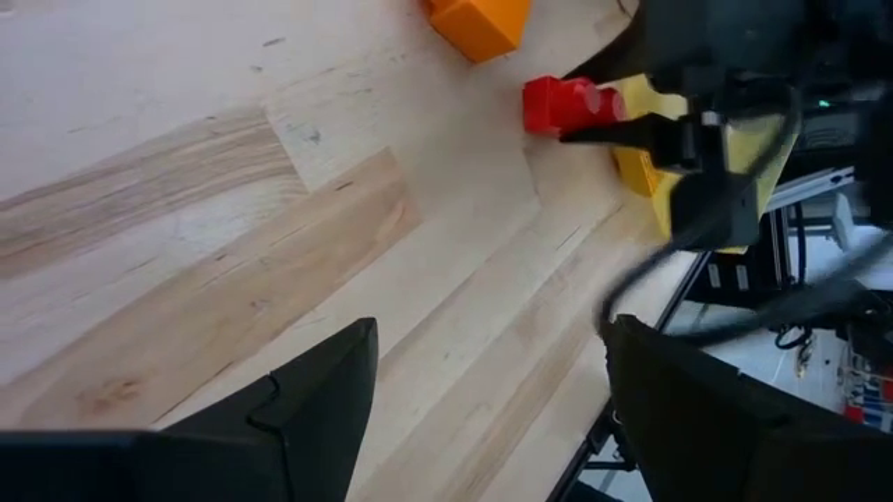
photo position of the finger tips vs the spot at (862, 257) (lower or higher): Lower.
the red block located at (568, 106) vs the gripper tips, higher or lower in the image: Higher.
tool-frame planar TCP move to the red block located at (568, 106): Right: 6.0 cm and up: 4.7 cm.
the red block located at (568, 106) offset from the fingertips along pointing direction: 18.9 cm.
